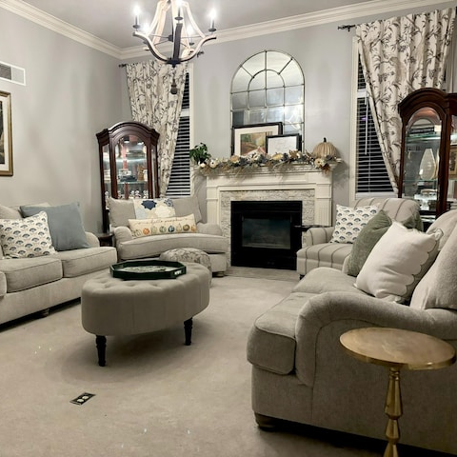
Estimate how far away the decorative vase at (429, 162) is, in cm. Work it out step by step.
Edge pixels: (431, 148), (426, 180)
True size ≈ 33.0 cm
Apparent size = sqrt((431 - 426)^2 + (180 - 148)^2) = 32 px
Focal length ≈ 440 px
Depth = focal length * true size / apparent size = 440 * 33.0 / 32 = 453.8 cm
